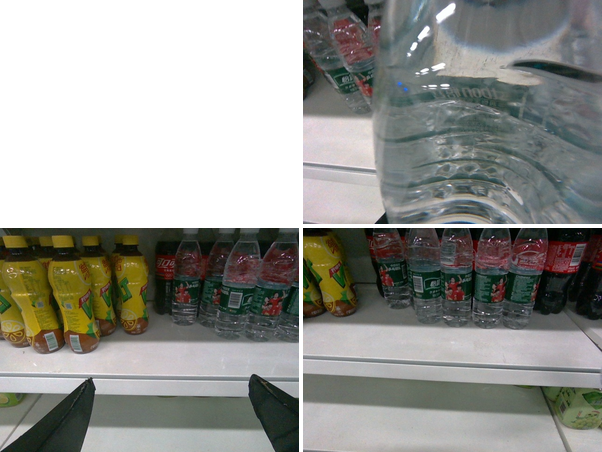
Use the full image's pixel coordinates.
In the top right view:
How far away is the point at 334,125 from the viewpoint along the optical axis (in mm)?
403

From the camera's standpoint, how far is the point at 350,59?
0.970 feet

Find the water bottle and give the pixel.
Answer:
[490, 140]

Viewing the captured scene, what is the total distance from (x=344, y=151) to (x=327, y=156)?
0.106 feet

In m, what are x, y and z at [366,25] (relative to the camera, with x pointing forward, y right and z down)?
(0.289, -0.140, -0.143)

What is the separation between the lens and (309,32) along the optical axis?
0.300 m

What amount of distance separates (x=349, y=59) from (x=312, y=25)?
0.081 metres

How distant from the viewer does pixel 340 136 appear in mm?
376

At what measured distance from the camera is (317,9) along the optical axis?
0.293m

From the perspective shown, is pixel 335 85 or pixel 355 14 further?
pixel 335 85

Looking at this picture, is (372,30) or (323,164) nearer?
(372,30)

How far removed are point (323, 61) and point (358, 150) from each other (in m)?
0.169

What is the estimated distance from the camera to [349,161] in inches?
13.02

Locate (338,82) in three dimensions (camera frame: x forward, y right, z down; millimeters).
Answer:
(350, -221, -64)

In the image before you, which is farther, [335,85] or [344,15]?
[335,85]

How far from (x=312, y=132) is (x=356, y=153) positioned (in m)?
0.142

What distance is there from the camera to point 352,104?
0.395 metres

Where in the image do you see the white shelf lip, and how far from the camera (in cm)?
(331,170), 32.7 cm

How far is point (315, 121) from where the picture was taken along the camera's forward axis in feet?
1.380
